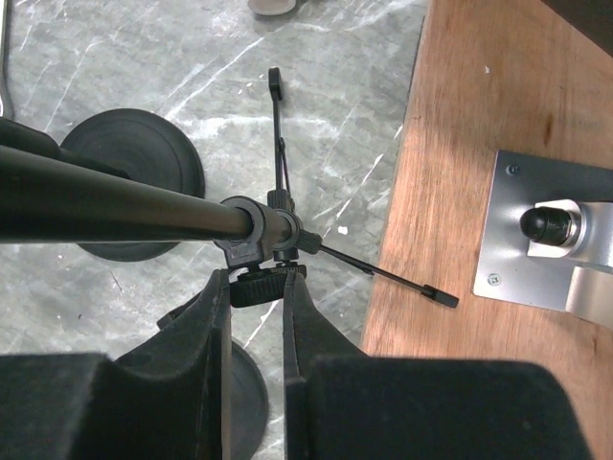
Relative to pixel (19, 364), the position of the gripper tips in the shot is higher.
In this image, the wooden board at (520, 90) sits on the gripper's right.
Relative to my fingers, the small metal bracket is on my right.
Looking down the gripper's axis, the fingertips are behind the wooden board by 17.3 cm.
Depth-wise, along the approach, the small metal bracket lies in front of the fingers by 7.1 cm.
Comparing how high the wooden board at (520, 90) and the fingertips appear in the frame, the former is higher.
